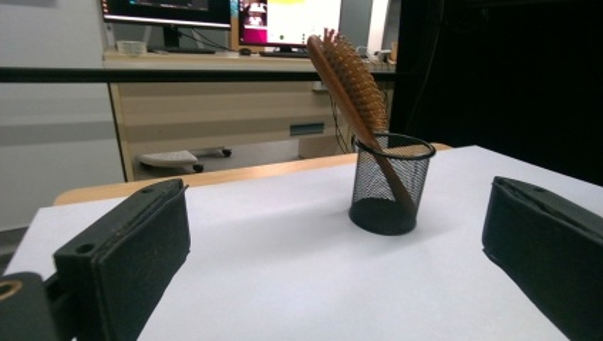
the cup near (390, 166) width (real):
7.3 centimeters
